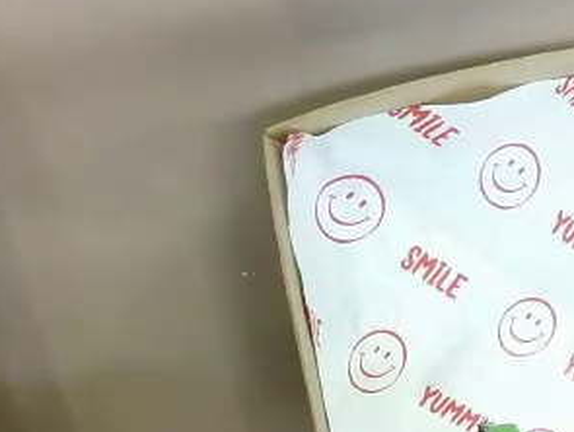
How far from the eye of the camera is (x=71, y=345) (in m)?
0.184

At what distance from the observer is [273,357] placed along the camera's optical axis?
189 millimetres

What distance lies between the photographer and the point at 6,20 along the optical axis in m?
0.166

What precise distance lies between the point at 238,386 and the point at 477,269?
73 millimetres

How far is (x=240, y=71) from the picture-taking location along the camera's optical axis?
0.568 ft

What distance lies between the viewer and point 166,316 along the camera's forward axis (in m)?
0.184

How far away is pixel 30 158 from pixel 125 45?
0.038 metres

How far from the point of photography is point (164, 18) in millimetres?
169

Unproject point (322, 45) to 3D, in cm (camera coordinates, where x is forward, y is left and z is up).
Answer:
(17.3, -0.9, 4.3)

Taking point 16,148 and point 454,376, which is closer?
point 16,148

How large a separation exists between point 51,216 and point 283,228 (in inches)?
2.51

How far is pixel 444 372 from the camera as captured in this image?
0.636 feet

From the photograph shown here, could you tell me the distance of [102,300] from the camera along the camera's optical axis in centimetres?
18.2

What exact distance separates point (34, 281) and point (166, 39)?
73mm

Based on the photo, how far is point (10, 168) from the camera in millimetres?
173

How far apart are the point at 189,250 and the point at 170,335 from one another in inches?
0.96

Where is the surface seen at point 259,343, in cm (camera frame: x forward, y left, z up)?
(18.8, 0.7, -3.4)

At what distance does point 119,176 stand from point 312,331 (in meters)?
0.063

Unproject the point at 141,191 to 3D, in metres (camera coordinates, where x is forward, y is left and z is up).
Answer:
(0.177, 0.037, 0.006)

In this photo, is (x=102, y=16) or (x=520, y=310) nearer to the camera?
(x=102, y=16)
